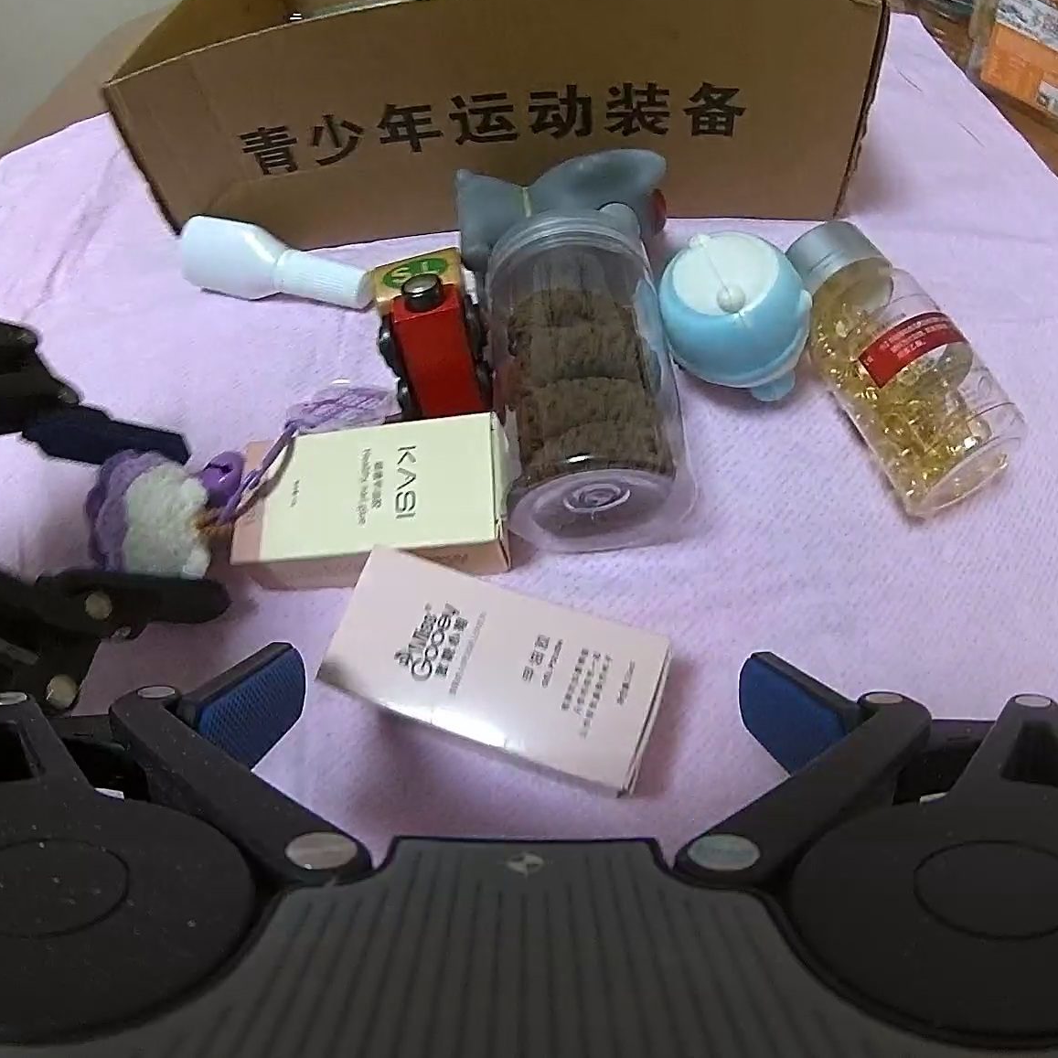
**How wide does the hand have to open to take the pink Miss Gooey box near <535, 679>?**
Best guess: 0.037 m.

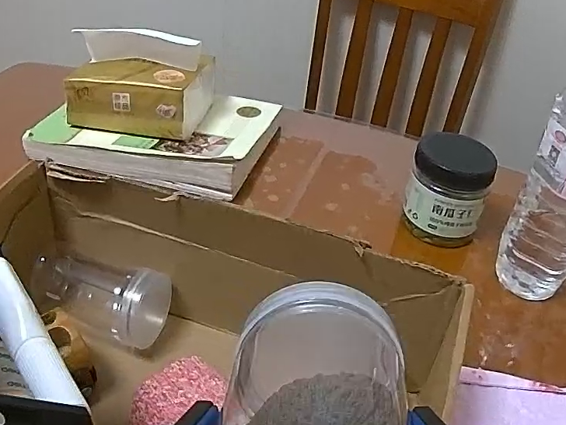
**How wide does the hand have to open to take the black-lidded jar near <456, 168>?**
Best guess: 0.065 m.

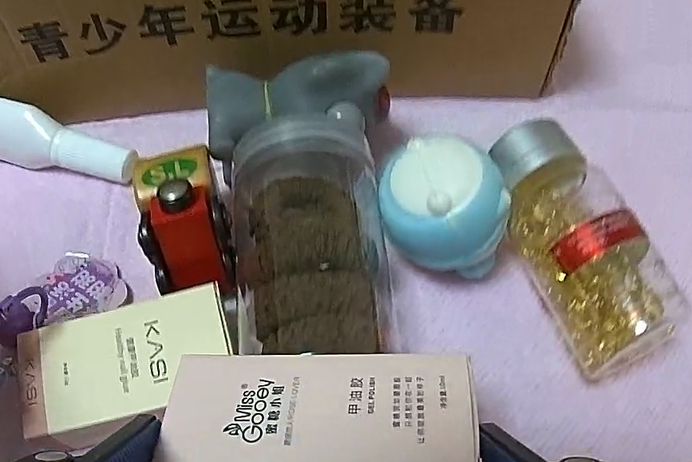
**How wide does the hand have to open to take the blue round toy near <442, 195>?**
Best guess: 0.044 m.

